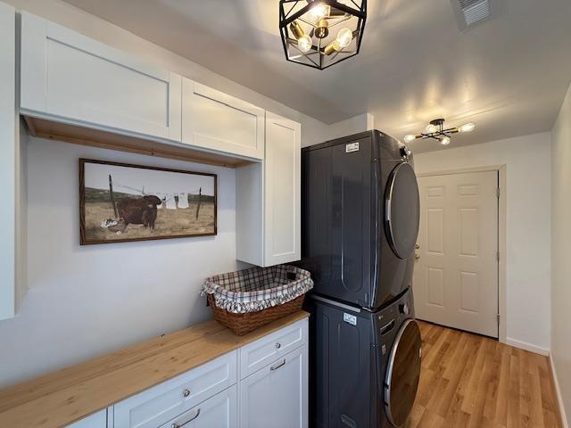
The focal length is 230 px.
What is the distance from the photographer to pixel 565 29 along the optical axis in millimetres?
1094

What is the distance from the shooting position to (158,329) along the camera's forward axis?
1.25 meters

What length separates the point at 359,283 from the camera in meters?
1.35

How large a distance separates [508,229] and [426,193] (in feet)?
3.08

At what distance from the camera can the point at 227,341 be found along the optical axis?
1.17 metres

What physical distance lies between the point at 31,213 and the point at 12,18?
0.66 meters

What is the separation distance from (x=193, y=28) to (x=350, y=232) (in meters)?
1.33

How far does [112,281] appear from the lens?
3.66 feet

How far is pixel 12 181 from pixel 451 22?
5.77 ft

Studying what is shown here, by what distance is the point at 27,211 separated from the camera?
3.03ft

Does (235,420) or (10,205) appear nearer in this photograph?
(10,205)

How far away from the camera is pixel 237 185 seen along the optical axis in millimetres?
1571

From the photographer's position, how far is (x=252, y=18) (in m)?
1.05

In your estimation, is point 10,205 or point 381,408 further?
point 381,408

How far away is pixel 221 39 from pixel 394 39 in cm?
86

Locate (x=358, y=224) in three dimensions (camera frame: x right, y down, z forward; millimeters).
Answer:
(422, 60, 1365)

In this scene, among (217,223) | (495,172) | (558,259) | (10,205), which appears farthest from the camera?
(495,172)

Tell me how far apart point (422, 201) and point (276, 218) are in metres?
2.68

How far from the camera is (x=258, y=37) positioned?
117 cm

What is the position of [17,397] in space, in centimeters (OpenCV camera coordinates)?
(-93, 63, 81)

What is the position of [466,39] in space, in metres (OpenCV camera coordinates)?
(0.89, -0.86, 1.16)

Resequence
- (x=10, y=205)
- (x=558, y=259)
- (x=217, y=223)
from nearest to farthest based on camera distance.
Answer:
(x=10, y=205) → (x=217, y=223) → (x=558, y=259)

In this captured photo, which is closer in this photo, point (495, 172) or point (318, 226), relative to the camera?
point (318, 226)
